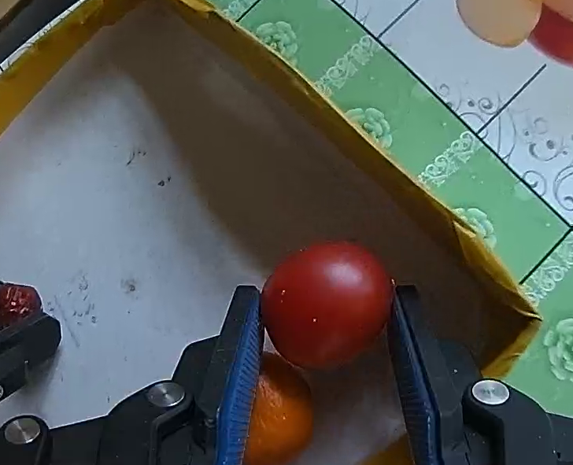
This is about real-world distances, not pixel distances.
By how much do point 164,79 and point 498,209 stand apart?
13.2 cm

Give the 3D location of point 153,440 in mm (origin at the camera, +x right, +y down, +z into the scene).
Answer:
(-22, 34, 72)

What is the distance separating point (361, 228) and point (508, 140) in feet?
0.19

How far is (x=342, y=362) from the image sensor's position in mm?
117

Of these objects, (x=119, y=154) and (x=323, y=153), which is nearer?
(x=323, y=153)

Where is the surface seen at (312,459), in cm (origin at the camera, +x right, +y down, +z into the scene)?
(0.7, 6.9, 13.5)

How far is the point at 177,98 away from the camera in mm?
175

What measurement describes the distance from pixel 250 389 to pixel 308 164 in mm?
81

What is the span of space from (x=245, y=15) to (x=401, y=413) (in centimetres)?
15.2

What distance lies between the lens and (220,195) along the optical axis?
0.534 ft

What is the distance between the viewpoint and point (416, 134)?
0.16 m

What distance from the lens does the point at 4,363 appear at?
13.1 centimetres

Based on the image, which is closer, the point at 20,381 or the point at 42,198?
the point at 20,381

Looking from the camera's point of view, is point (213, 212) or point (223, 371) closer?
point (223, 371)

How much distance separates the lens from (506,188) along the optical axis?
0.480 feet

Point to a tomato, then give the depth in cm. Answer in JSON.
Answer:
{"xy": [327, 302], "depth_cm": 11.0}

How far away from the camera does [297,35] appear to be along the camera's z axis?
0.552 feet

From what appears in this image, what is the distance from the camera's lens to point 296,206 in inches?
6.13
